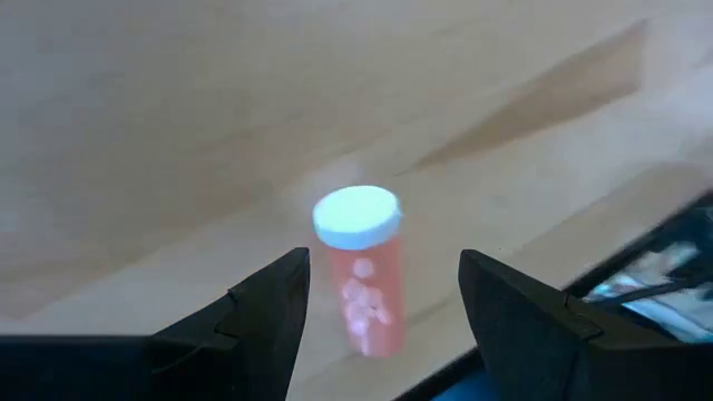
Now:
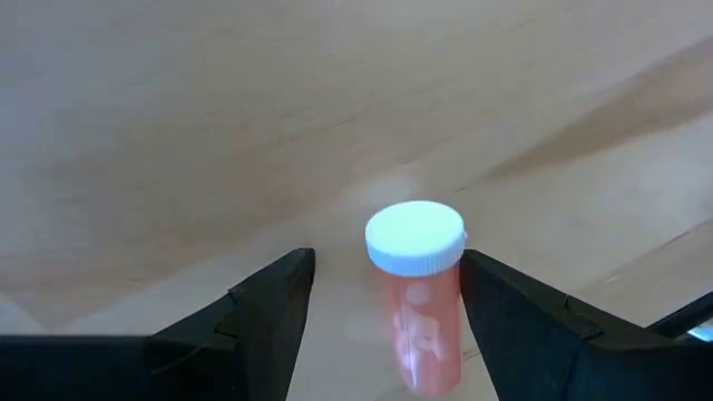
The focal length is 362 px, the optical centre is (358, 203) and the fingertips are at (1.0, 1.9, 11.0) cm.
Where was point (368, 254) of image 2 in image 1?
[316, 232]
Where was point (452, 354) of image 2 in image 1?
[396, 320]
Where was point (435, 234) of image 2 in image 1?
[375, 214]
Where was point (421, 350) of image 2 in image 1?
[369, 318]
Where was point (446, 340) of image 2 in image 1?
[389, 308]
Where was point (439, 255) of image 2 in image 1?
[377, 229]
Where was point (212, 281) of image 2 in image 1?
[177, 265]
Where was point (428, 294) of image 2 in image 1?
[372, 267]
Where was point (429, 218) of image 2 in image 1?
[370, 201]
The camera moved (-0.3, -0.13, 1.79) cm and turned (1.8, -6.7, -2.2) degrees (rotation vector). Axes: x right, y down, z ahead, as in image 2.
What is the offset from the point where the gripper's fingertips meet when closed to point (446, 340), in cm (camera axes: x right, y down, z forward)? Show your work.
Same point in image 1: (389, 308)
Lens distortion: small
Without the rotation = (389, 308) rotated by (-1.8, 6.7, 2.2) degrees = (428, 324)
Disparity in x = 428 - 446 = -18 px
Pixels from centre = 428 - 358 = 70 px
Depth = (focal length * move right - pixels from centre * move ahead) / disparity = (362 * (-0.3) - 70 * 1.79) / (-18) = (-108.6 - 125.3) / (-18) = -233.9 / (-18) = 13.0 cm
Right of the camera = (x - centre x) * depth / focal length = (446 - 358) * 13.0 / 362 = 3.2 cm
Down from the camera = (y - centre y) * depth / focal length = (340 - 203) * 13.0 / 362 = 4.9 cm
From the fingertips = (right, down, depth) - fingertips = (3.2, 4.9, 13.0) - (1.0, 1.9, 11.0) = (2.2, 3.0, 2.0) cm
Between the fingers? no
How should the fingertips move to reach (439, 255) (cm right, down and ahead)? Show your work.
Same point in image 1: (377, 229)
Lens distortion: small
Without the rotation = (377, 229) rotated by (-1.8, 6.7, 2.2) degrees = (419, 242)
Disparity in x = 419 - 439 = -20 px
Pixels from centre = 419 - 358 = 61 px
Depth = (focal length * move right - pixels from centre * move ahead) / disparity = (362 * (-0.3) - 61 * 1.79) / (-20) = (-108.6 - 109.19) / (-20) = -217.79 / (-20) = 10.9 cm
Right of the camera = (x - centre x) * depth / focal length = (439 - 358) * 10.9 / 362 = 2.4 cm
Down from the camera = (y - centre y) * depth / focal length = (255 - 203) * 10.9 / 362 = 1.6 cm
From the fingertips = (right, down, depth) - fingertips = (2.4, 1.6, 10.9) - (1.0, 1.9, 11.0) = (1.4, -0.3, -0.1) cm
Between the fingers? yes
